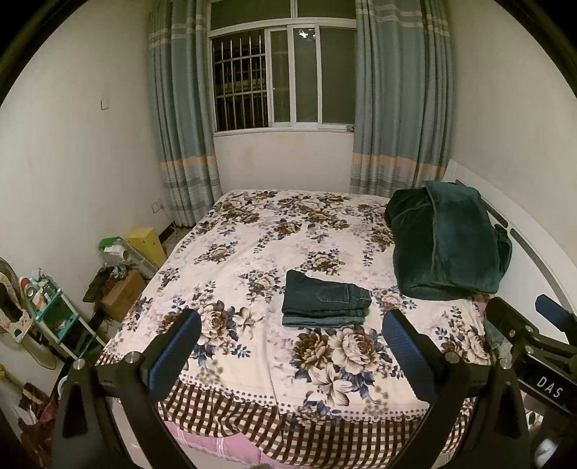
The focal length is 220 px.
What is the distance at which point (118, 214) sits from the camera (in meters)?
1.386

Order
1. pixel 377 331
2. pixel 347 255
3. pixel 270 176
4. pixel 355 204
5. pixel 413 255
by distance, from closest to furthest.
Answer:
pixel 377 331, pixel 413 255, pixel 347 255, pixel 355 204, pixel 270 176

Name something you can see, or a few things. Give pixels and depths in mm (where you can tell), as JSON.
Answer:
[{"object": "bed", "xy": [252, 260], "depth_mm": 1014}, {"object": "barred window", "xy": [281, 75]}]

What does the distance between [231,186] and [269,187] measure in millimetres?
373

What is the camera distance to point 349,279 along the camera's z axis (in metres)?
0.890

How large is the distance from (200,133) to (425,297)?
1920 millimetres

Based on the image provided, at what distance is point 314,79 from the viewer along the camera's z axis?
1336mm

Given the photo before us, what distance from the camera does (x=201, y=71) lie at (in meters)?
1.215

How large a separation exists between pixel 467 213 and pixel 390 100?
0.996 meters

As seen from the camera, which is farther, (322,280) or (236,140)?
(236,140)

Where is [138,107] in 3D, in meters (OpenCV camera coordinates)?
(-1.268, -1.161, 1.261)

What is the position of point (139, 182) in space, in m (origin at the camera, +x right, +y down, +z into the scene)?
(-1.321, -0.549, 1.566)

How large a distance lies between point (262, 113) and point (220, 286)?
4.958 ft

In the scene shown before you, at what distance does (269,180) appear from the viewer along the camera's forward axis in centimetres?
182.5

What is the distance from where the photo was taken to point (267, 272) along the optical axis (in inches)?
37.23

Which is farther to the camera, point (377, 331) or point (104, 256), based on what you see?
point (104, 256)

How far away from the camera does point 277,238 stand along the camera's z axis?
3.770ft

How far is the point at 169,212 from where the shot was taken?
2061 millimetres
